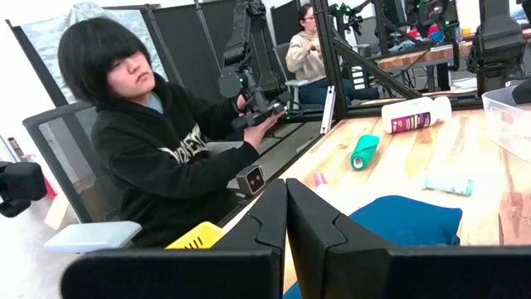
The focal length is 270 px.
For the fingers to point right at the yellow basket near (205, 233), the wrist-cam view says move down.
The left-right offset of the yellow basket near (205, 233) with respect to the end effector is 91 mm to the left.
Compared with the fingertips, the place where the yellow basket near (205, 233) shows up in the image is lower.
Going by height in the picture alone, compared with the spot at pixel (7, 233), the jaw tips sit higher.
